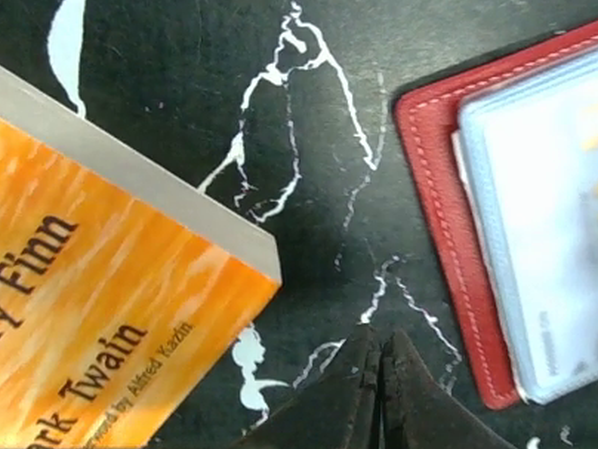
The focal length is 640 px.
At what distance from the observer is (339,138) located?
0.501 ft

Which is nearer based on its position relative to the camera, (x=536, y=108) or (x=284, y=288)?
(x=536, y=108)

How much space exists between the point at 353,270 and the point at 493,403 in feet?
0.23

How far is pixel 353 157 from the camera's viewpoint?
15.5 cm

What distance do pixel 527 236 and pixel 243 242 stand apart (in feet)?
0.23

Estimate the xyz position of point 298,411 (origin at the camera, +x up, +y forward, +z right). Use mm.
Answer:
(-27, 92, 0)

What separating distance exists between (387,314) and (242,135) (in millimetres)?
64

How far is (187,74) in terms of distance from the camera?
143 mm

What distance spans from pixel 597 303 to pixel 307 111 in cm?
9.5

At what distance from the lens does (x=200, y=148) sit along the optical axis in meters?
0.15

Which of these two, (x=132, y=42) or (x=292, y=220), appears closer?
(x=132, y=42)

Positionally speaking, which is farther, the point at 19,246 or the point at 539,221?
the point at 539,221

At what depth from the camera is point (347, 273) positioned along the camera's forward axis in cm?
16.9

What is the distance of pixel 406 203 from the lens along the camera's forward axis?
16.2cm

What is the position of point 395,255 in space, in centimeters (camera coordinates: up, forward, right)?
(-0.8, 16.8, 2.6)

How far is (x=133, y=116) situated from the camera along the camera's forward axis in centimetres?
14.6

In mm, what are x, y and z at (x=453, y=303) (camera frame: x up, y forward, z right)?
(-22, 177, 44)

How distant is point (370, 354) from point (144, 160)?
6.7 centimetres

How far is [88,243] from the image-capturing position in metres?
0.13

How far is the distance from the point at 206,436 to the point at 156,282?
0.230 ft

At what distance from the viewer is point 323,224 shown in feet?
0.53
